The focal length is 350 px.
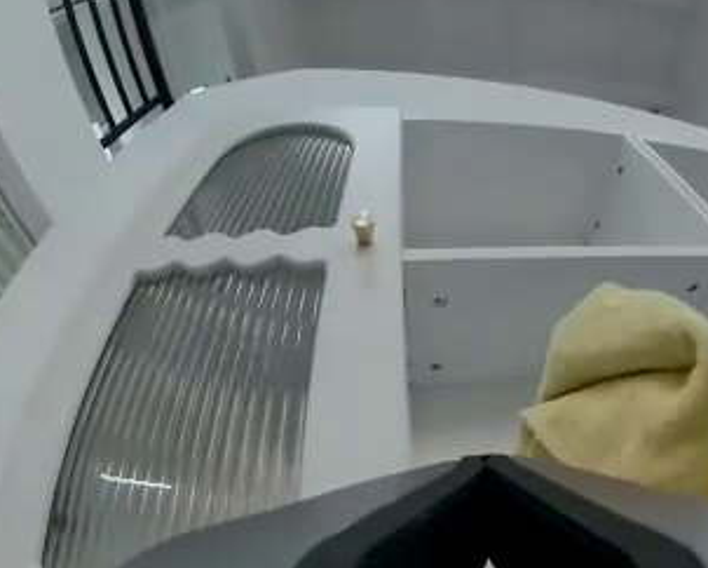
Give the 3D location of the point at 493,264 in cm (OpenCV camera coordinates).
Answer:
(12.3, -1.8, 29.9)

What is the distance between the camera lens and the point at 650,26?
2.31 meters

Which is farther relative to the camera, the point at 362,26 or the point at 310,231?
the point at 362,26

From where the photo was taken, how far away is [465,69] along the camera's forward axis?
3.15 m

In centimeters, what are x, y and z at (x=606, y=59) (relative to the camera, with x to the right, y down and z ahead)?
(251.2, -248.5, 272.0)

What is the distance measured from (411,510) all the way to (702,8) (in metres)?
4.99

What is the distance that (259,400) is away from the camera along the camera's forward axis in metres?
0.23

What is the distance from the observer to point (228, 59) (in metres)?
3.06

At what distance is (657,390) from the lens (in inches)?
3.80

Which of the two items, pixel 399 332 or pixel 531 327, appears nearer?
pixel 399 332

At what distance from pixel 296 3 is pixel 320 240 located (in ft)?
12.20

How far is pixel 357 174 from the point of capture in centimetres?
38.7

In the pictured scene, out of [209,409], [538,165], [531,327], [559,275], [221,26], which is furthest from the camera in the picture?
[221,26]

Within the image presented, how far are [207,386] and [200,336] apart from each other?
44 millimetres

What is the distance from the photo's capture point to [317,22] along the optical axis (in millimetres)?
3048

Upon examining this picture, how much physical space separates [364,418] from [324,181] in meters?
0.28

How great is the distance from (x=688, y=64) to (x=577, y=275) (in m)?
4.74

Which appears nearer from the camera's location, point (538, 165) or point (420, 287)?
point (420, 287)

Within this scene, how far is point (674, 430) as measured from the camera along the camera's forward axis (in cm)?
8.5

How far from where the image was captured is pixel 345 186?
0.37 m

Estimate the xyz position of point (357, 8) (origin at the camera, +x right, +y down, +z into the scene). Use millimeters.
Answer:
(-134, -2560, 2899)

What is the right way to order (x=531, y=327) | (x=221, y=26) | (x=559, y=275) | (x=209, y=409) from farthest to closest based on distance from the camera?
(x=221, y=26)
(x=531, y=327)
(x=559, y=275)
(x=209, y=409)

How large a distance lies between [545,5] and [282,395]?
4.00 metres
